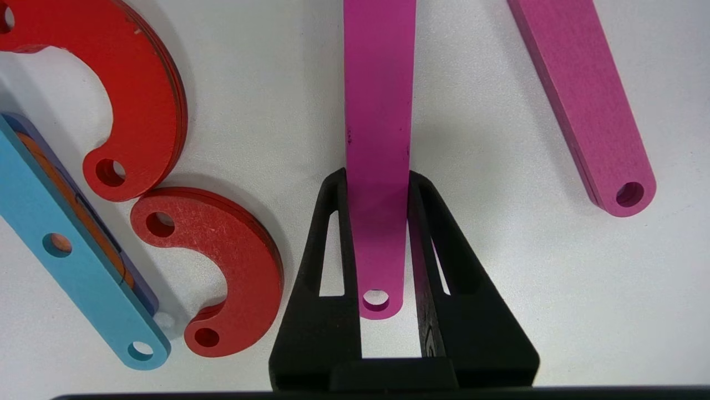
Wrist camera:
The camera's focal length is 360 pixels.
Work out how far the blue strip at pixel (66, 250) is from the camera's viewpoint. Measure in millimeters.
126 mm from the camera.
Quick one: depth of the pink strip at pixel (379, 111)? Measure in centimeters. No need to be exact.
Maybe 10 cm.
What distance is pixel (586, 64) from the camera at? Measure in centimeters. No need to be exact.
About 10 cm.
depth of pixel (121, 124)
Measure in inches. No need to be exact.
The camera is 4 in from pixel (121, 124).
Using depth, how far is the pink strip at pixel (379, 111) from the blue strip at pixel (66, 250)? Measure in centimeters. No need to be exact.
I'd say 12 cm.
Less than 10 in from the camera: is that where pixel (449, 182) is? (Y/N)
Y
